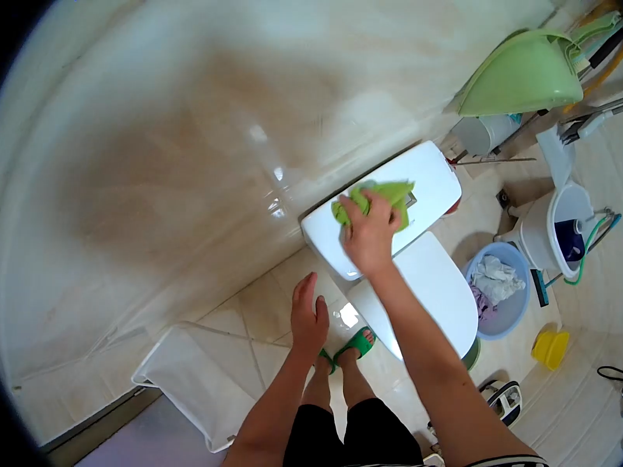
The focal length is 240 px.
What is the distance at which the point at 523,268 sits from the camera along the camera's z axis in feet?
2.99

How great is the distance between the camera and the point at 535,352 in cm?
100.5

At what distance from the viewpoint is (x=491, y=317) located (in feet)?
3.16

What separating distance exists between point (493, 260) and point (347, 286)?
905mm

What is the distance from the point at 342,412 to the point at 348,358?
1.219 feet

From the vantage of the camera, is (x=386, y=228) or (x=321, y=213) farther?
(x=321, y=213)

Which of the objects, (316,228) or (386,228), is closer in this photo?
(386,228)

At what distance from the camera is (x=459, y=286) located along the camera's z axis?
2.089 feet

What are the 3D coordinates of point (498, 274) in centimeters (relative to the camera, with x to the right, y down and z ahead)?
(92.3, 20.8, 91.6)

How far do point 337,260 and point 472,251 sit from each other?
3.465 ft

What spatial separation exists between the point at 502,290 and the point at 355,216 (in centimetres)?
106.8

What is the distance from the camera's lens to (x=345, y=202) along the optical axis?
413 millimetres

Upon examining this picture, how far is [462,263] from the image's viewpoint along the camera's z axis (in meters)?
1.09

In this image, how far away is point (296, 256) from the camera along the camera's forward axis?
3.537 ft

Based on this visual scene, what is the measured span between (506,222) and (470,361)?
89.0cm

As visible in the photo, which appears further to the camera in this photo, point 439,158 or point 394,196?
point 439,158

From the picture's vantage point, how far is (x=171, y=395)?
606 mm

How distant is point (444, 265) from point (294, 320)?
1.699 ft

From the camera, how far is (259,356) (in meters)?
1.00

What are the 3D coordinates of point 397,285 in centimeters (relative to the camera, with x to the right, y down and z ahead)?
(13.6, 8.4, 36.1)

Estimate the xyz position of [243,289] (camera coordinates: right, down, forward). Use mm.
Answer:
(-313, 255, 1050)
